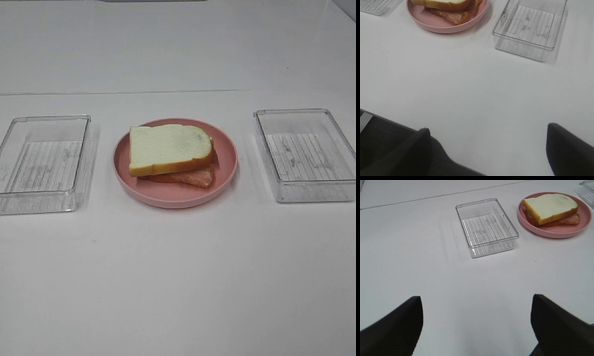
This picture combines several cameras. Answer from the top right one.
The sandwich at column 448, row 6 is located 416 mm from the end effector's fingertips.
